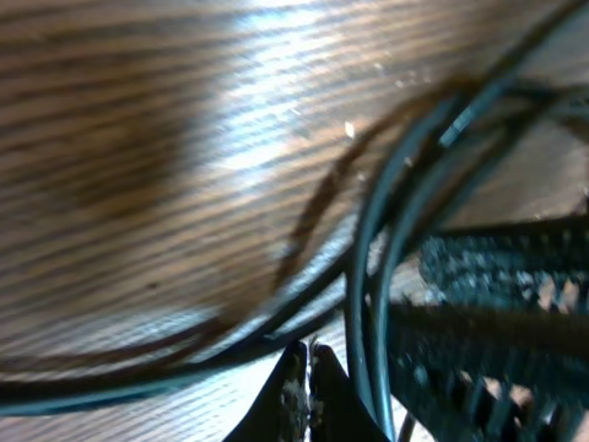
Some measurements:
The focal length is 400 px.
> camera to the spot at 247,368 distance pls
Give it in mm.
roughly 110 mm
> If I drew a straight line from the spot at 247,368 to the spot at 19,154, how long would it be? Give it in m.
roughly 0.074 m
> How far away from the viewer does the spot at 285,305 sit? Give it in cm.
roughly 10.4 cm
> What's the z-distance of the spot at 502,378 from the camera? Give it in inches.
roughly 2.5 in
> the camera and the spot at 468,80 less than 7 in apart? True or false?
true
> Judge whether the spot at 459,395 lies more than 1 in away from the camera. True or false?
true
